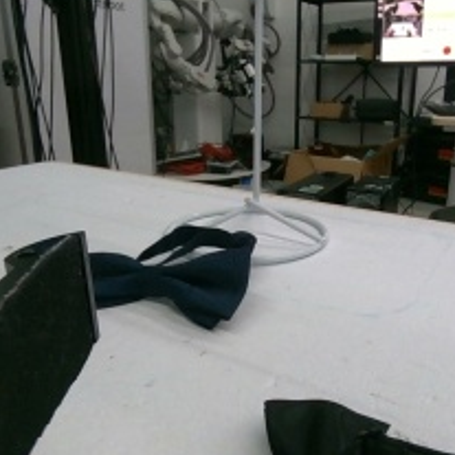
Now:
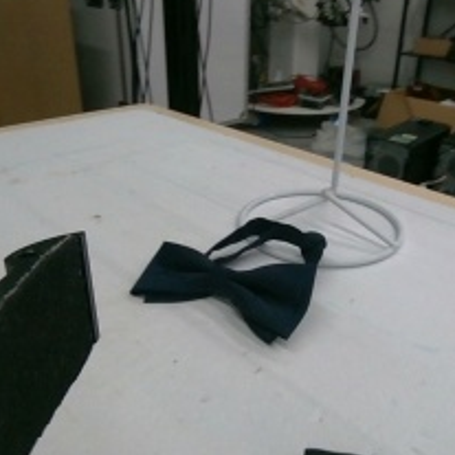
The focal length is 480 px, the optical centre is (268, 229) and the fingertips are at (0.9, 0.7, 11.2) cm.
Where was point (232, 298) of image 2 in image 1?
[167, 294]
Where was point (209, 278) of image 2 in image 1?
[141, 277]
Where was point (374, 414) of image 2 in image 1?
[328, 372]
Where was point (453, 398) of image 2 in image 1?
[401, 350]
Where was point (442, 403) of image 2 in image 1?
[391, 354]
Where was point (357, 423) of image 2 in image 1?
[312, 381]
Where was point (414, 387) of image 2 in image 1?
[362, 346]
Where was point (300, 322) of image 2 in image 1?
[239, 305]
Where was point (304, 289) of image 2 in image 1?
[241, 273]
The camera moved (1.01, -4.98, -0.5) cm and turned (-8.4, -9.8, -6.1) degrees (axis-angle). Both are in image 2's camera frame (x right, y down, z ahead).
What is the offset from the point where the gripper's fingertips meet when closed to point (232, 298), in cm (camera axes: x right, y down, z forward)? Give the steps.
In image 1: (167, 294)
Lens distortion: small
Without the rotation = (167, 294) rotated by (8.4, 9.8, 6.1) degrees = (249, 216)
Shift in y = 216 - 298 = -82 px
Pixels from centre = 216 - 229 = -13 px
Depth = (focal length × move down - pixels from centre × move ahead) / shift = (480 × (-4.98) - (-13) × (-0.5)) / (-82) = (-2390.4 - 6.5) / (-82) = -2396.9 / (-82) = 29.2 cm
Right of the camera = (x - centre x) × depth / focal length = (232 - 268) × 29.2 / 480 = -2.2 cm
Down from the camera = (y - centre y) × depth / focal length = (298 - 229) × 29.2 / 480 = 4.2 cm
From the fingertips = (right, down, depth) - fingertips = (-2.2, 4.2, 29.2) - (0.9, 0.7, 11.2) = (-3.1, 3.5, 18.0) cm
Would closing now pinch that exact spot? no
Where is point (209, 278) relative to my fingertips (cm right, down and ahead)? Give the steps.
In image 1: (141, 277)
Lens distortion: small
Without the rotation = (141, 277) rotated by (8.4, 9.8, 6.1) degrees = (225, 197)
Shift in y = 197 - 278 = -81 px
Pixels from centre = 197 - 229 = -32 px
Depth = (focal length × move down - pixels from centre × move ahead) / shift = (480 × (-4.98) - (-32) × (-0.5)) / (-81) = (-2390.4 - 16) / (-81) = -2406.4 / (-81) = 29.7 cm
Right of the camera = (x - centre x) × depth / focal length = (209 - 268) × 29.7 / 480 = -3.7 cm
Down from the camera = (y - centre y) × depth / focal length = (278 - 229) × 29.7 / 480 = 3.0 cm
From the fingertips = (right, down, depth) - fingertips = (-3.7, 3.0, 29.7) - (0.9, 0.7, 11.2) = (-4.6, 2.3, 18.5) cm
Would closing now pinch that exact spot? no
